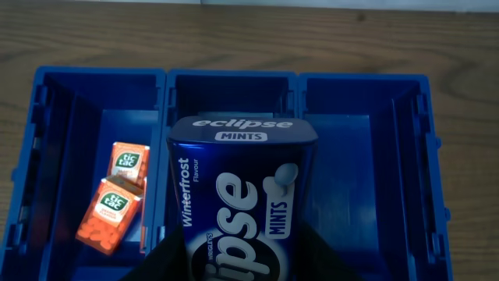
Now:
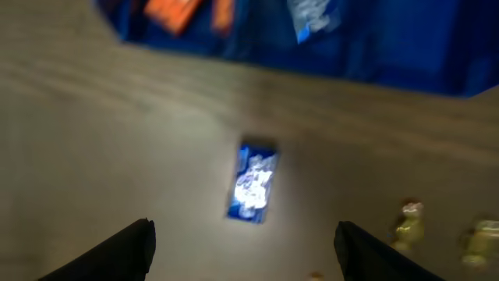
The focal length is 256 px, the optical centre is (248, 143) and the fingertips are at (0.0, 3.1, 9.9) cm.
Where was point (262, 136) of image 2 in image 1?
out of view
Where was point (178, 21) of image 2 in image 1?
[109, 244]
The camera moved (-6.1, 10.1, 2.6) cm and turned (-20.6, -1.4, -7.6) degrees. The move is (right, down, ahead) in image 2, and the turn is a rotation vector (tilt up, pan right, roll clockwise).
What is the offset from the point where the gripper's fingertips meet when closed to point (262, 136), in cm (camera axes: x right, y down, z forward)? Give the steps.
Match in image 1: out of view, so can't triangulate
Depth by eye ≈ 25.8 cm
Right of the camera = (x - centre x) * depth / focal length = (262 - 248) * 25.8 / 256 = 1.4 cm
Down from the camera = (y - centre y) * depth / focal length = (136 - 143) * 25.8 / 256 = -0.7 cm
Offset = (right, down, depth) - fingertips = (1.4, -0.7, 25.8) - (0.0, 3.1, 9.9) = (1.4, -3.8, 15.9) cm
Between the fingers? no
